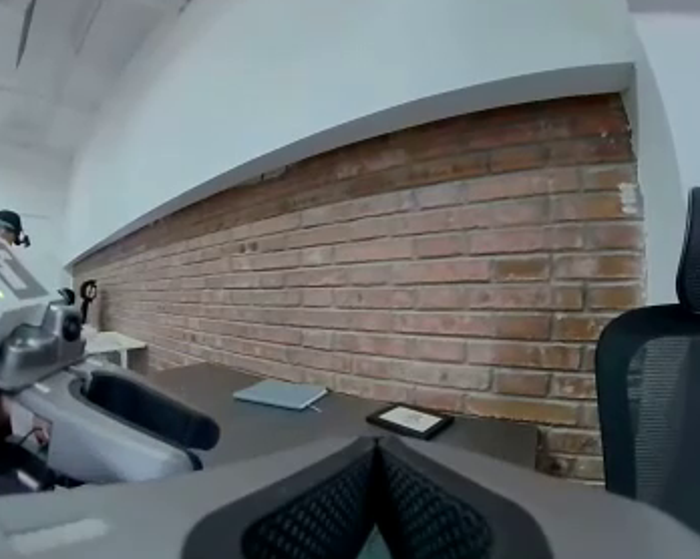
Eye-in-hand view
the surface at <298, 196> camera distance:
0.909 metres.
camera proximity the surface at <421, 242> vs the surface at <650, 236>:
The surface at <650, 236>.
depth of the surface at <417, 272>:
0.682 metres.
